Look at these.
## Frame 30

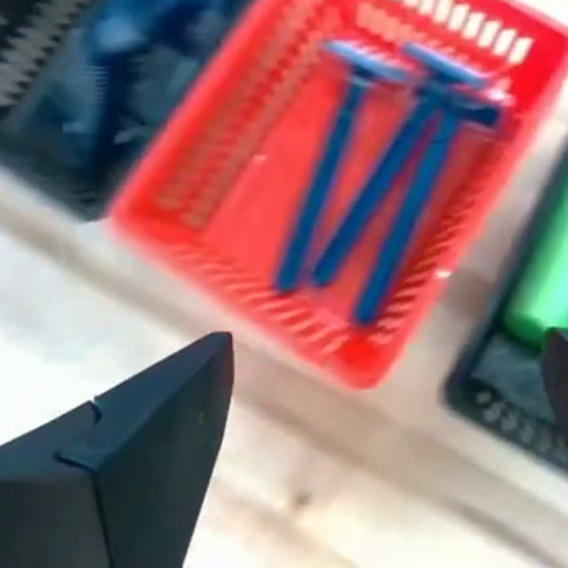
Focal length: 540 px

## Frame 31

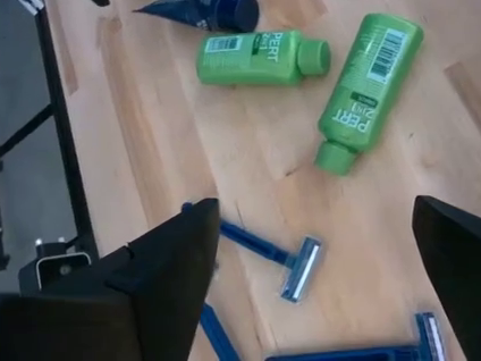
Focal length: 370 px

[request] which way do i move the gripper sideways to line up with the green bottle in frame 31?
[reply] right
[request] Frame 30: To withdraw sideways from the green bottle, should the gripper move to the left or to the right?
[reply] left
